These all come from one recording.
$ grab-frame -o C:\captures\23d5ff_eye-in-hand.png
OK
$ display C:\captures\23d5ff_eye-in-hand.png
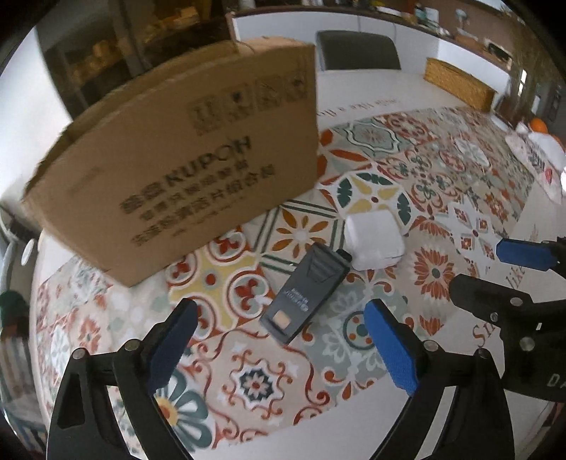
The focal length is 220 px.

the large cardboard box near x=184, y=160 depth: 0.12 metres
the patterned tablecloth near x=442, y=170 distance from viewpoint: 0.23 metres
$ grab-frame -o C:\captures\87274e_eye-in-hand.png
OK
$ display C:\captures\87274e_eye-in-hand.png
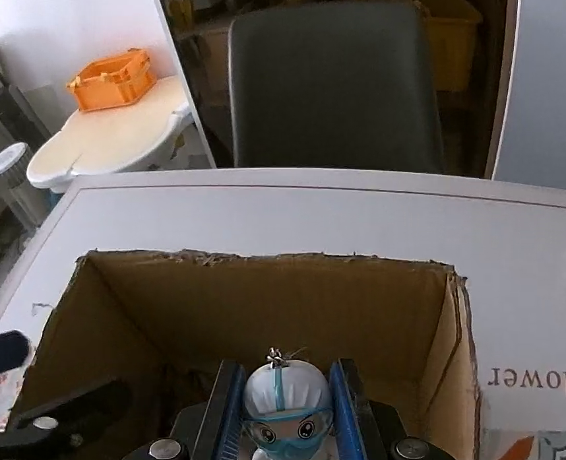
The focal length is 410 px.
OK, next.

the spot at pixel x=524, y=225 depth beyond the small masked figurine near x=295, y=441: 0.29 metres
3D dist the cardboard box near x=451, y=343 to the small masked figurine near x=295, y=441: 0.12 metres
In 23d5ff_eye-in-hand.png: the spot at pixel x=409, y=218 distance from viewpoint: 0.20 metres
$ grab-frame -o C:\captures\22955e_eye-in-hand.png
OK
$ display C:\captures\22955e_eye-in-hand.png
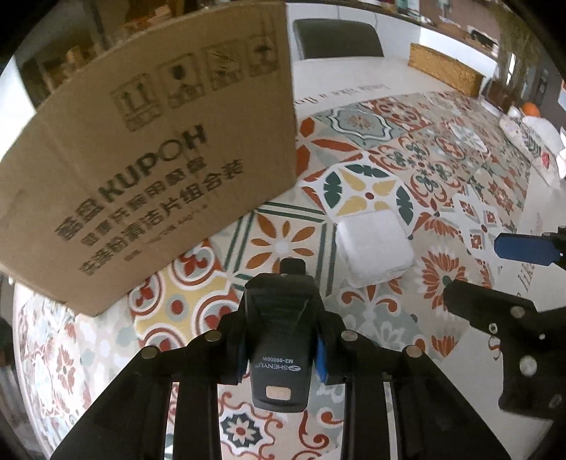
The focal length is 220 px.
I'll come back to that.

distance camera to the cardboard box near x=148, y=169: 0.09 metres
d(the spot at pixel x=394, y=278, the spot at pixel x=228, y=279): 0.12 metres
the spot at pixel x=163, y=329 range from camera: 0.13 metres
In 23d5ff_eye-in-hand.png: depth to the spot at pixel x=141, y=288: 0.19 metres
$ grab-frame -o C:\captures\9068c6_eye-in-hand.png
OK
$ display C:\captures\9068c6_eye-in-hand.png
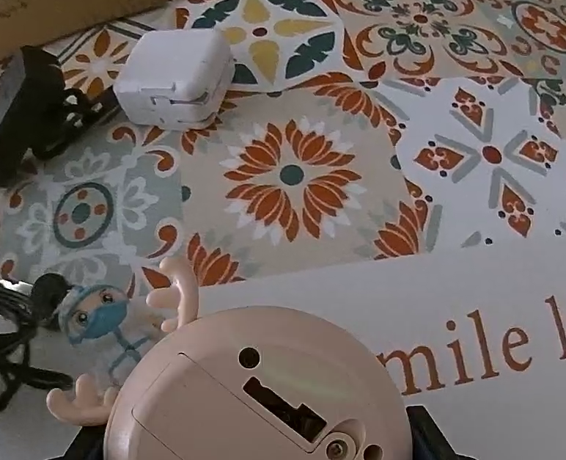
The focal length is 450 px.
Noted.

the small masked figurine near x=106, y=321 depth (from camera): 0.16 metres
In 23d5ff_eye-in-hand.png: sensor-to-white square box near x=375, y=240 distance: 0.16 metres
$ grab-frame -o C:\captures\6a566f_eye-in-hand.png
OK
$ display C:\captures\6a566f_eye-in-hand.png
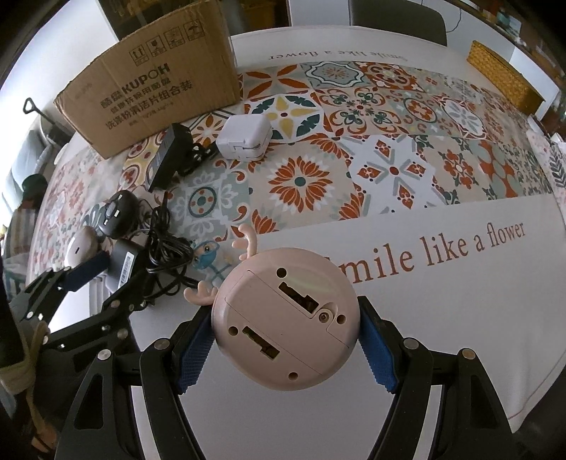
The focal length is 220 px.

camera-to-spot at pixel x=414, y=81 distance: 0.23 metres
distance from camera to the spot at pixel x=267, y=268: 0.09 metres
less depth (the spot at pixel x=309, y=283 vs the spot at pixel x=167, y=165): The spot at pixel x=309, y=283
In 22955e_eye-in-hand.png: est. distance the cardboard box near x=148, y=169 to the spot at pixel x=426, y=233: 0.20 metres
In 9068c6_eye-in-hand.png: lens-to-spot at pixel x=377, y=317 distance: 0.15 metres
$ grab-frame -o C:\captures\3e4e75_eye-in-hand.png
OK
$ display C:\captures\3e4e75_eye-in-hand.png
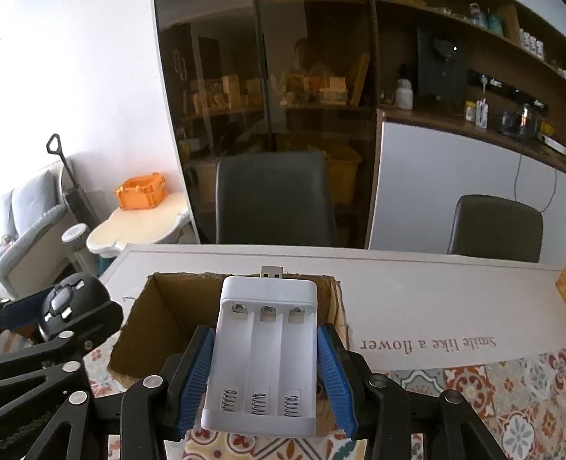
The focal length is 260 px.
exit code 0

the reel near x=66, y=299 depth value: 0.11 metres
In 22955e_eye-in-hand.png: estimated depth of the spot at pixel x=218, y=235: 0.17 metres
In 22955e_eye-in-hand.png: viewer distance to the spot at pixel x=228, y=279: 0.15 metres
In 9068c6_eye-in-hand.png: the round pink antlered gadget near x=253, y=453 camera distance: 0.08 metres
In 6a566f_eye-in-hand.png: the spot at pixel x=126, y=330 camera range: 0.09 metres
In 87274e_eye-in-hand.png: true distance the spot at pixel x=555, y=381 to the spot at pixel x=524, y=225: 0.18 metres
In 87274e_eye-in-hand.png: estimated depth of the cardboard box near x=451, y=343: 0.19 metres
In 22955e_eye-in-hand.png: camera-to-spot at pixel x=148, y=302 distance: 0.15 metres
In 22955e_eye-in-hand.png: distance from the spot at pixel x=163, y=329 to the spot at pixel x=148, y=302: 0.03 metres
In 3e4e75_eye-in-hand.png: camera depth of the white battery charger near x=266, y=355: 0.10 metres
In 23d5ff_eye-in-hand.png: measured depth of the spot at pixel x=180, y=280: 0.19 metres
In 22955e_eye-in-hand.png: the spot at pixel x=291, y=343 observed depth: 0.08 metres
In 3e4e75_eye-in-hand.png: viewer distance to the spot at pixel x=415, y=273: 0.50 metres
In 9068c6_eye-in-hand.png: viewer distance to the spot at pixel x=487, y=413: 0.14 metres
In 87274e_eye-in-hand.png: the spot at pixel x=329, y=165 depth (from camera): 0.79 metres
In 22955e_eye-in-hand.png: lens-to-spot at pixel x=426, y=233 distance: 0.15 metres
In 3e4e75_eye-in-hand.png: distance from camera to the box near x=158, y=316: 0.31 metres
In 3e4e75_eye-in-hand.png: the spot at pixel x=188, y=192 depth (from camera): 1.19 metres
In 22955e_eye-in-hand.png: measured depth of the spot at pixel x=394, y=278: 0.13 metres
